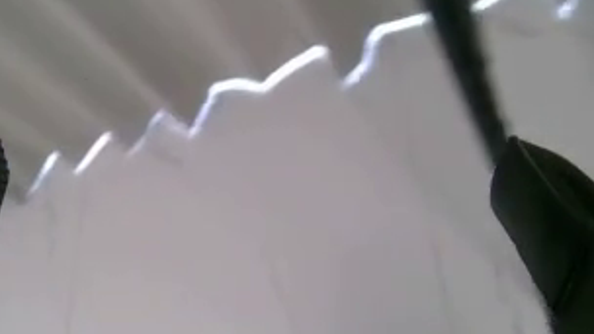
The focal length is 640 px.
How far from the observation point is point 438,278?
1091 mm

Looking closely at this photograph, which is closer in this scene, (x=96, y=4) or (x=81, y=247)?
(x=96, y=4)

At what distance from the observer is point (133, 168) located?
1506mm

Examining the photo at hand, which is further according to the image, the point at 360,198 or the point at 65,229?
the point at 65,229

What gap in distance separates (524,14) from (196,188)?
0.74 meters

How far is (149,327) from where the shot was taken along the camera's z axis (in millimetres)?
1263

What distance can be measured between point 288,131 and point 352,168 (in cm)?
18.5

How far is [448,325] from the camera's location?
1045mm

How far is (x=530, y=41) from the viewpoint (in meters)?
1.24

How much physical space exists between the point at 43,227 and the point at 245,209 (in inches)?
22.87

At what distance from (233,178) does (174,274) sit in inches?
9.49

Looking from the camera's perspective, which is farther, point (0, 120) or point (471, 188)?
point (0, 120)

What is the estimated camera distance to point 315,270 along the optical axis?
118.2cm

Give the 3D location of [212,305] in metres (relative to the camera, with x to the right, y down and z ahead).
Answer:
(-0.171, 0.274, 1.231)

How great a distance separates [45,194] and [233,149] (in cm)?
56.2

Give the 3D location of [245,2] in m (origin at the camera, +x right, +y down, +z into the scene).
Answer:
(-0.106, -0.324, 1.246)

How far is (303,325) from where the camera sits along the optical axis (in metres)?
1.14

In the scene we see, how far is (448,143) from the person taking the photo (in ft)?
3.95

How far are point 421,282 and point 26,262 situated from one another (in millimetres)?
970

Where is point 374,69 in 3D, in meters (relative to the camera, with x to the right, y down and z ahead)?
(0.154, -0.204, 1.357)

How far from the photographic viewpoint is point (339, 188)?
1250 millimetres
